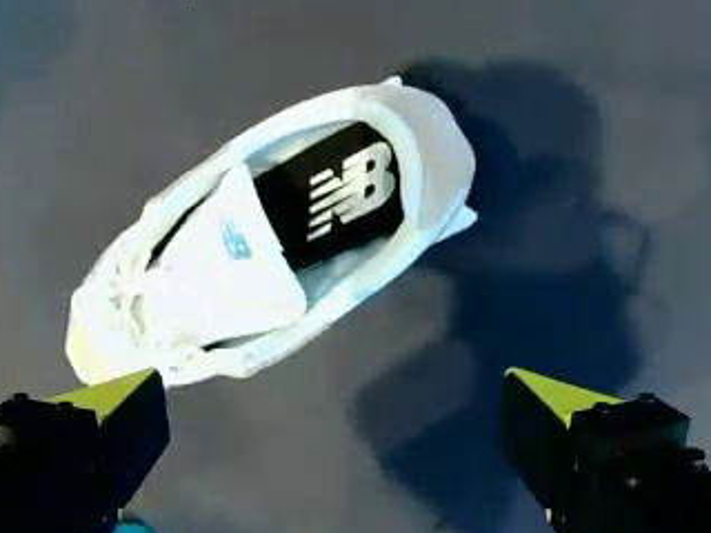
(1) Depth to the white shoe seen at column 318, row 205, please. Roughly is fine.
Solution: 24 centimetres.
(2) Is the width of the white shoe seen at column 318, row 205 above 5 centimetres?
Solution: Yes.
